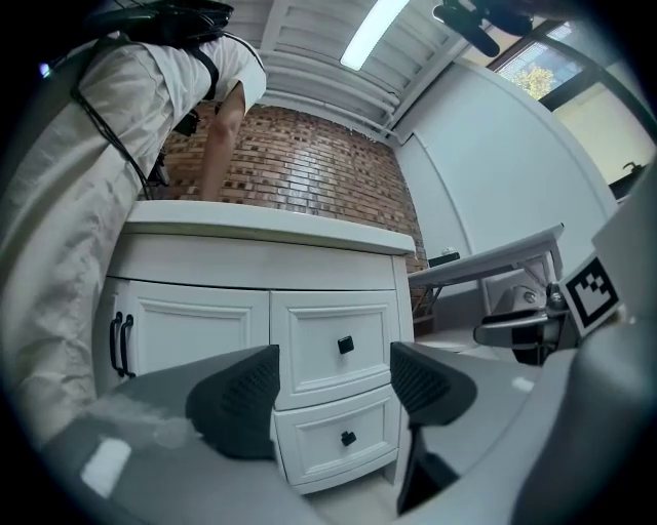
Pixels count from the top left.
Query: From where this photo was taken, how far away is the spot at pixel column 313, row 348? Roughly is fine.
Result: About 26 cm
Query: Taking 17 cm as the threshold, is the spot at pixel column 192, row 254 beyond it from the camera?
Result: Yep
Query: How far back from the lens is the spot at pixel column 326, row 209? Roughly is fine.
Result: About 90 cm
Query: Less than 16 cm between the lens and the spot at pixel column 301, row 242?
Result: Nope
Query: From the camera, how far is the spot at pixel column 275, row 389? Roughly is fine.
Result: About 8 cm
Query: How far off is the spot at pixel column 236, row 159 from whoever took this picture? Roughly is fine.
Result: About 77 cm
